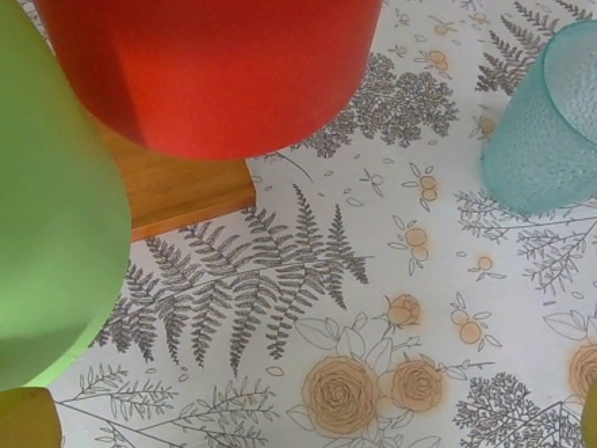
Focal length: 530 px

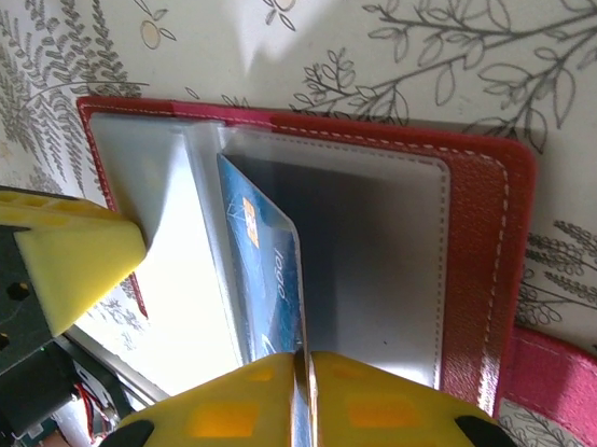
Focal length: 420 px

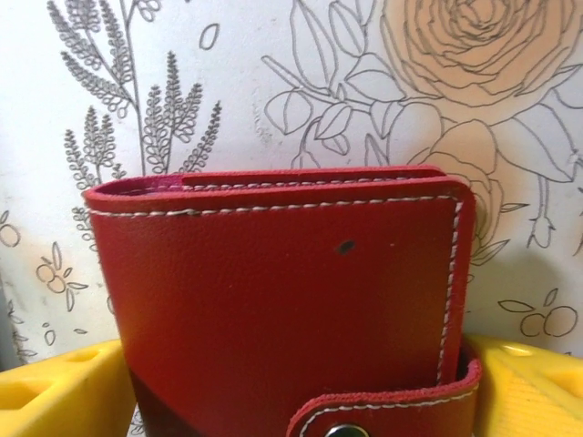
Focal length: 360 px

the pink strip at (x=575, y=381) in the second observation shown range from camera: 3 inches
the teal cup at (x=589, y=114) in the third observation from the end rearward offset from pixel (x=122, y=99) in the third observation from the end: 7 inches
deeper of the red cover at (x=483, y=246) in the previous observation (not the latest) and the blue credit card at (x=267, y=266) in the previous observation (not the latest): the blue credit card
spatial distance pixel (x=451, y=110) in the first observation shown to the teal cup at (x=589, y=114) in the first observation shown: 3 inches
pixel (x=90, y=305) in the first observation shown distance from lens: 5 inches
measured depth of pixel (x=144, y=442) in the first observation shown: 10 inches
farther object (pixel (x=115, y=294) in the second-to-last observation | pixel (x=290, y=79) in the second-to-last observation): pixel (x=115, y=294) in the second-to-last observation
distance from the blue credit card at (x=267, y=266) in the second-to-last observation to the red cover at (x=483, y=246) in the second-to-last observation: 2 inches
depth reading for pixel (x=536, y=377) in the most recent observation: 3 inches
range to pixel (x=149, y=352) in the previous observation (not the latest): 10 inches
